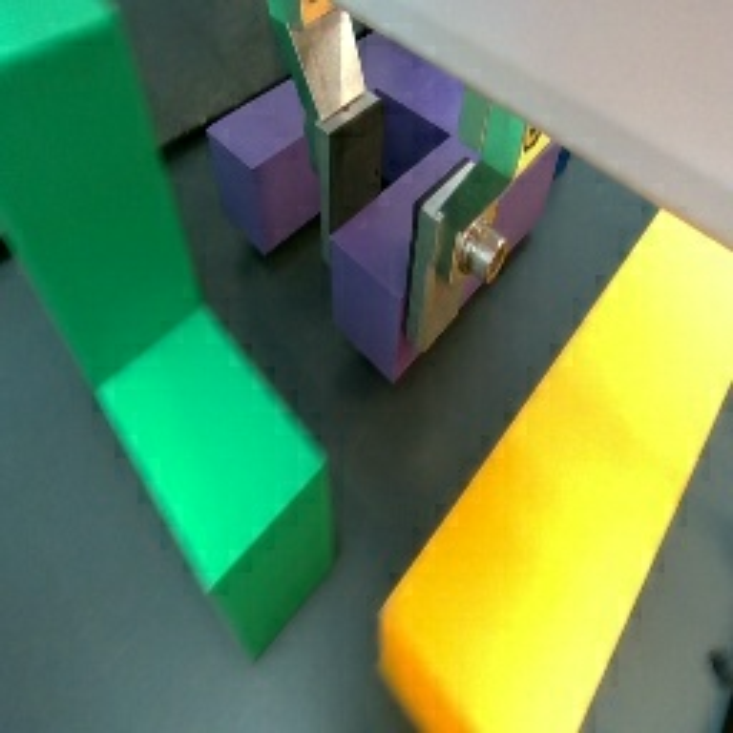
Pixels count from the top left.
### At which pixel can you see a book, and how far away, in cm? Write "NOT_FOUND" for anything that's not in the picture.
NOT_FOUND

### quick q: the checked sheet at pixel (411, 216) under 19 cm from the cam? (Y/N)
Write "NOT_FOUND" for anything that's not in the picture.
NOT_FOUND

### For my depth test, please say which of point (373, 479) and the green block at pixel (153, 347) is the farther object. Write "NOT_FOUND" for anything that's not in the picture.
Point (373, 479)

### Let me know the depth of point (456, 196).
Approx. 12.1 cm

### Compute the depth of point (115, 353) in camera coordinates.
Approx. 10.7 cm

